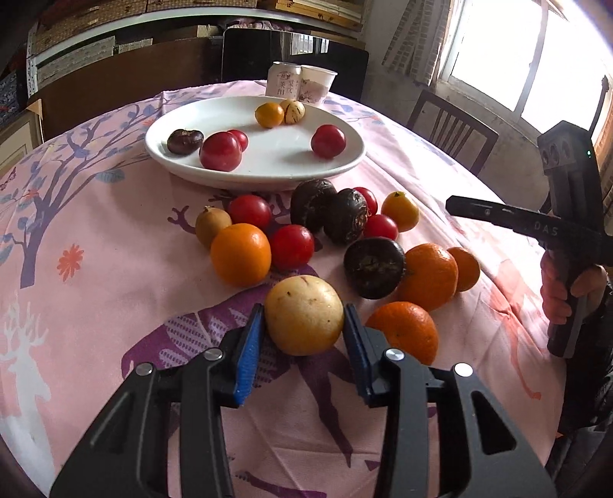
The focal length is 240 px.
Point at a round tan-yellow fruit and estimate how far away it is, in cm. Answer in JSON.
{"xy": [303, 308], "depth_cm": 10.5}
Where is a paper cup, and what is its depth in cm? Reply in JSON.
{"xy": [316, 83], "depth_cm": 37.1}
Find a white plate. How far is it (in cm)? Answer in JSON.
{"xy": [279, 159], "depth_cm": 24.2}
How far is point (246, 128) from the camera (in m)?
0.285
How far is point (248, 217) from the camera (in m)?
0.156
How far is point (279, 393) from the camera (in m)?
0.110
